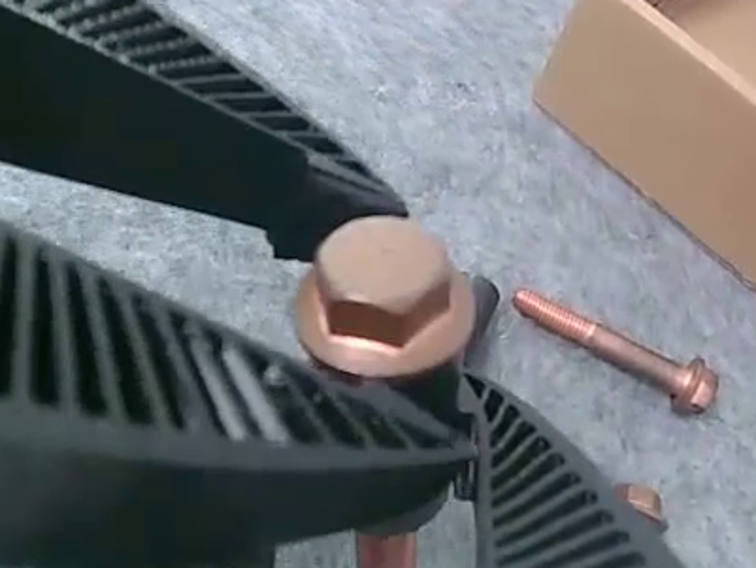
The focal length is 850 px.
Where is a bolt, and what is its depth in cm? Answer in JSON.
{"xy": [692, 382], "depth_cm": 28.8}
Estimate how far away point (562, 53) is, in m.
0.345
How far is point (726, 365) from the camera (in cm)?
31.4
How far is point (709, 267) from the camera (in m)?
0.340
